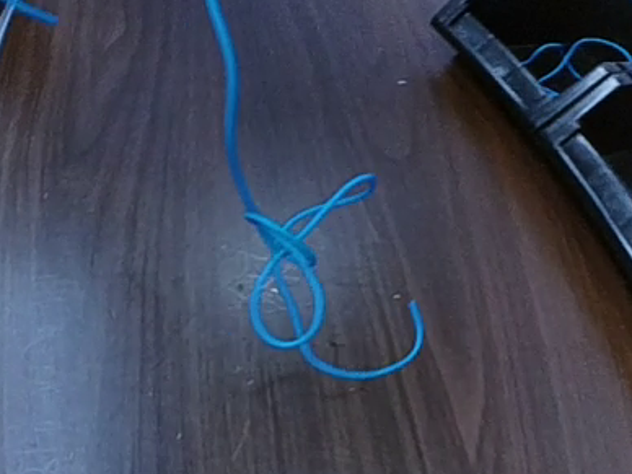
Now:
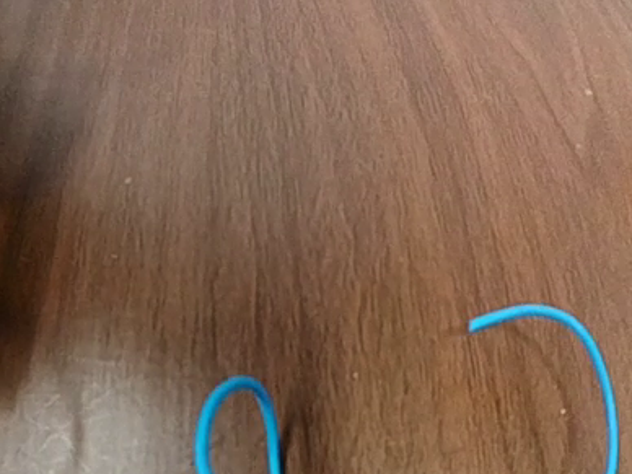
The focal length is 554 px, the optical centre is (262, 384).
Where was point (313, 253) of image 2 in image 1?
[272, 88]
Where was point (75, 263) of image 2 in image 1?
[186, 88]
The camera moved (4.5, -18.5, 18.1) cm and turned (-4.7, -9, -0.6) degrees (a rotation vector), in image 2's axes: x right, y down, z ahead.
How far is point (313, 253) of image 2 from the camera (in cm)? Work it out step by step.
Match in image 1: (272, 88)
Lens distortion: too large to triangulate
Depth by eye ≈ 11.6 cm
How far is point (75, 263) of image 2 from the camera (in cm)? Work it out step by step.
Match in image 1: (186, 88)
Lens distortion: too large to triangulate
Depth by eye ≈ 12.1 cm
